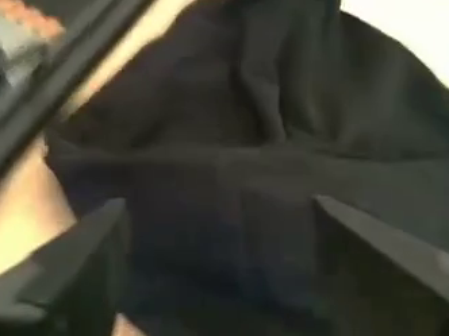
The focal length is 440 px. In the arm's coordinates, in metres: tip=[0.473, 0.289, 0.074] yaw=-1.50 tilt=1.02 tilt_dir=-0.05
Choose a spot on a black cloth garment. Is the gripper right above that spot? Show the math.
Black cloth garment: at (273, 108)
Going straight down, the gripper lands at: (168, 312)
Offset right in the picture: about 0.046 m
Offset up in the picture: about 0.091 m
Picture right, in the arm's axes = (cos(yaw), sin(yaw)) = (cos(-1.50), sin(-1.50)) = (0.071, -0.997)
Picture up, in the arm's axes = (-sin(yaw), cos(yaw)) = (0.997, 0.071)
Move = offset right * picture right + offset up * picture up = 0.046 * (0.071, -0.997) + 0.091 * (0.997, 0.071) = (0.094, -0.039) m
New position = tip + move = (0.473, 0.289) + (0.094, -0.039) = (0.567, 0.250) m
Distance to move = sqrt(0.094^2 + (-0.039)^2) = 0.102 m
Lined up (within 0.02 m)? 0.102 >= 0.02, so no
